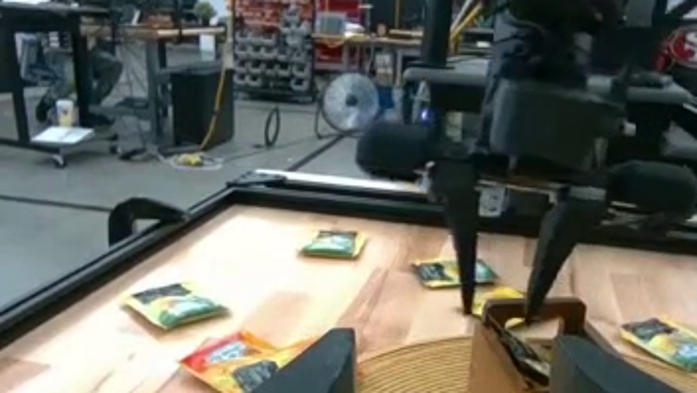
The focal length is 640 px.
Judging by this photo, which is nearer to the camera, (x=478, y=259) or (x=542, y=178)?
(x=542, y=178)

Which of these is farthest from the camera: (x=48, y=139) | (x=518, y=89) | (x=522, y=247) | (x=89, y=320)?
(x=48, y=139)

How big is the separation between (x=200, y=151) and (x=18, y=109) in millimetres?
1007

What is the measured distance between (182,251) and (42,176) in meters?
2.937

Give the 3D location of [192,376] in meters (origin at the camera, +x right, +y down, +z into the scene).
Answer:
(-0.102, 0.118, 0.422)

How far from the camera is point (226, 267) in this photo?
590 mm

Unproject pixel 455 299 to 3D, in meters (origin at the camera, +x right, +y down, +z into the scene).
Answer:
(0.091, 0.087, 0.534)

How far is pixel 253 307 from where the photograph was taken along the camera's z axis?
1.713 feet

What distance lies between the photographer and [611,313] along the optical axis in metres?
0.518

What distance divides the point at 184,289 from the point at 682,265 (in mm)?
474

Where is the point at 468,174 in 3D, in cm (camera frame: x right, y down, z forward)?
(6.5, -1.1, 33.8)

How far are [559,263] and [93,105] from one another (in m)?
3.862

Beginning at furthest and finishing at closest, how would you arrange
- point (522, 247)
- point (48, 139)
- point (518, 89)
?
point (48, 139)
point (522, 247)
point (518, 89)

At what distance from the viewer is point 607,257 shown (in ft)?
2.037

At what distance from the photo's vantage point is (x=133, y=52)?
396.1cm

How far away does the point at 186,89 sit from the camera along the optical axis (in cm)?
370.9

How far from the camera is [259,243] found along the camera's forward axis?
25.28 inches

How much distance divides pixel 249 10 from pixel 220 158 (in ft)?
4.396

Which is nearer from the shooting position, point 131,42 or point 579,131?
point 579,131

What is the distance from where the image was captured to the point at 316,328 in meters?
0.491

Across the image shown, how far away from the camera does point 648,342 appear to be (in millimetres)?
469

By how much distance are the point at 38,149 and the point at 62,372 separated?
3.464 meters
